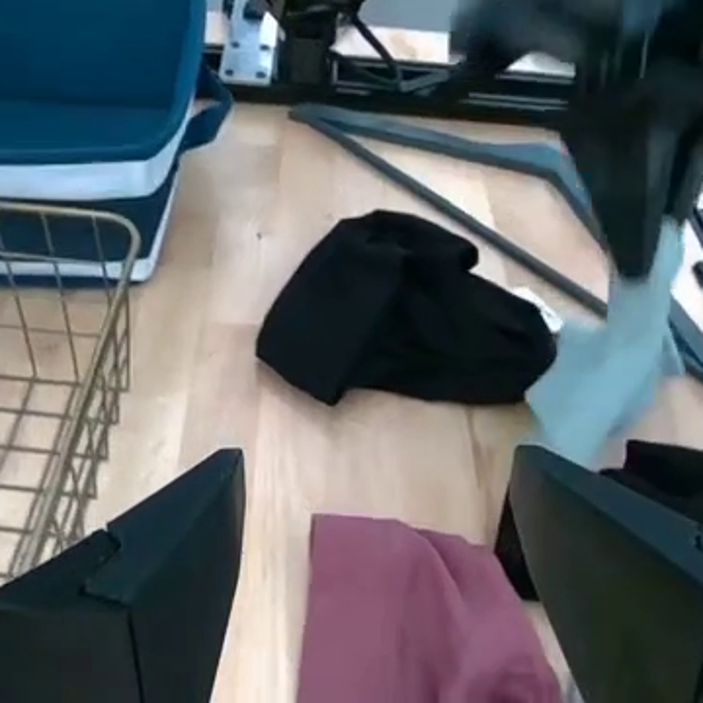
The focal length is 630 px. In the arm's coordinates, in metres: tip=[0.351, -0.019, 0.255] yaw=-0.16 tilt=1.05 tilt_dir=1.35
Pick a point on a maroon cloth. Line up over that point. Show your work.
Maroon cloth: pixel (420, 635)
Spot straight below the gripper: below the picture
Offset right in the picture ≈ 0.066 m
Offset up in the picture ≈ 0.044 m
Picture right, in the arm's axes = (cos(yaw), sin(yaw)) = (cos(-0.16), sin(-0.16)) = (0.987, -0.159)
Picture up, in the arm's axes = (-sin(yaw), cos(yaw)) = (0.159, 0.987)
Move = offset right · picture right + offset up · picture up = 0.066 · (0.987, -0.159) + 0.044 · (0.159, 0.987) = (0.072, 0.033) m
Target = tip + move = (0.351, -0.019) + (0.072, 0.033) = (0.423, 0.014) m
Distance to move = √(0.072² + 0.033²) = 0.079 m
Lined up already (within 0.02 m)? 0.079 ≥ 0.02, so no
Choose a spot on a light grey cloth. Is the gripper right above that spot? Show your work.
Light grey cloth: pixel (590, 397)
Spot straight below the gripper: below the picture
Offset right in the picture ≈ 0.157 m
Offset up in the picture ≈ 0.151 m
Picture right, in the arm's axes = (cos(yaw), sin(yaw)) = (cos(-0.16), sin(-0.16)) = (0.987, -0.159)
Picture up, in the arm's axes = (-sin(yaw), cos(yaw)) = (0.159, 0.987)
Move = offset right · picture right + offset up · picture up = 0.157 · (0.987, -0.159) + 0.151 · (0.159, 0.987) = (0.179, 0.124) m
Target = tip + move = (0.351, -0.019) + (0.179, 0.124) = (0.530, 0.105) m
Distance to move = √(0.179² + 0.124²) = 0.218 m
Lined up (within 0.02 m)? 0.218 ≥ 0.02, so no
